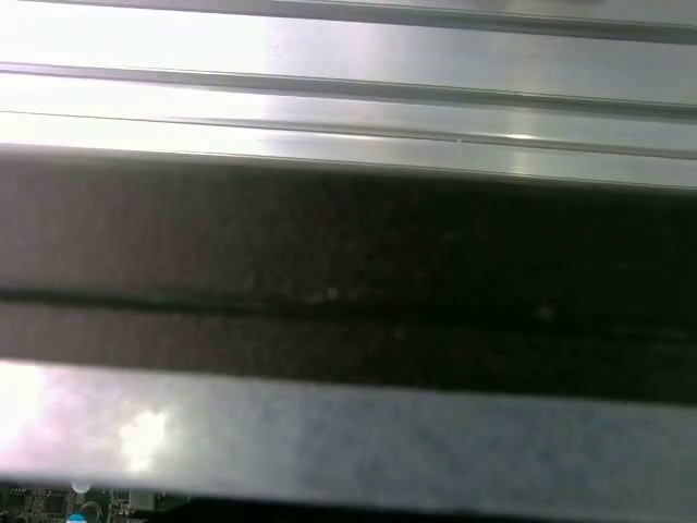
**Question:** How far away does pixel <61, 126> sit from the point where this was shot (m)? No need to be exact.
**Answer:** around 0.21 meters

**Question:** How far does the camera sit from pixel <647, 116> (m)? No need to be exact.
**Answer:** around 0.20 meters

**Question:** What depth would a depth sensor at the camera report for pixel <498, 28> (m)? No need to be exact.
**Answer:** around 0.21 meters

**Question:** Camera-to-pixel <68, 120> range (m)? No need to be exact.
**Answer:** around 0.21 meters

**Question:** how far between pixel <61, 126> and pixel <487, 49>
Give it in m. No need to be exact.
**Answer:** around 0.21 meters

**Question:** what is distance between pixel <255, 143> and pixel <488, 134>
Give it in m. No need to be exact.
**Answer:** around 0.11 meters

